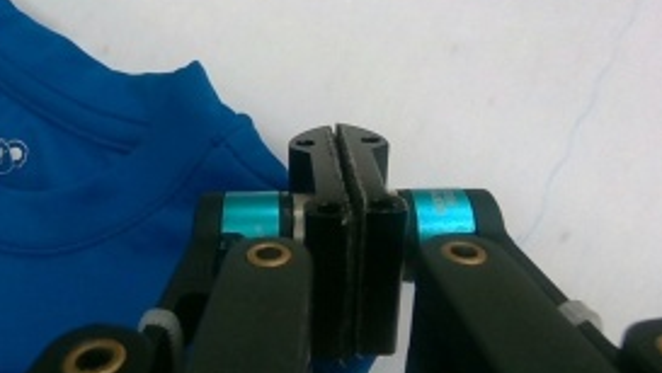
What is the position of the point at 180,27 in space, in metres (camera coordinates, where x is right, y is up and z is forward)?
(-0.056, 0.059, 0.191)

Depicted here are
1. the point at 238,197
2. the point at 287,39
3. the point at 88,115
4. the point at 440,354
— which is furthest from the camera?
the point at 287,39

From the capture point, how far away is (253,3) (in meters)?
0.20

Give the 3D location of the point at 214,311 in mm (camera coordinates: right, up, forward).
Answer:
(-14, -15, 62)

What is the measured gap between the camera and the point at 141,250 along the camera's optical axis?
0.469ft

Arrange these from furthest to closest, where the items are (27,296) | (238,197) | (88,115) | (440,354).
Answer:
(88,115)
(27,296)
(238,197)
(440,354)

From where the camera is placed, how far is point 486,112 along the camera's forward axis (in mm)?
168

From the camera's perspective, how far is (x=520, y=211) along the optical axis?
15.2cm

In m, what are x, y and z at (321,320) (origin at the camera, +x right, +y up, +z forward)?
(-0.002, -0.023, 0.091)

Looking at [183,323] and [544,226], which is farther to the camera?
[544,226]

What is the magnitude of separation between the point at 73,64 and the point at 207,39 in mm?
47

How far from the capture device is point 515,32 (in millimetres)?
184

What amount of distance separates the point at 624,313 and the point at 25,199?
167 millimetres

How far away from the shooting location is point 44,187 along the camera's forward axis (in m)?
0.16

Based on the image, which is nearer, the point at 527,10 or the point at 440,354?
the point at 440,354

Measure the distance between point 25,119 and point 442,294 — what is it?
0.16 metres

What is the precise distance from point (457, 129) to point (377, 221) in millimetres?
88

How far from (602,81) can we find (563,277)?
0.227 ft

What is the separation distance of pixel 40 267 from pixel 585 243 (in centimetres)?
14.9

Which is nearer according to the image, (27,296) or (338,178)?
(338,178)

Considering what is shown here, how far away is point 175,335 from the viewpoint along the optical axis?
0.07 metres

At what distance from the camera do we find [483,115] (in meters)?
0.17

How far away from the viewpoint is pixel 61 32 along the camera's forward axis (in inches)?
7.56
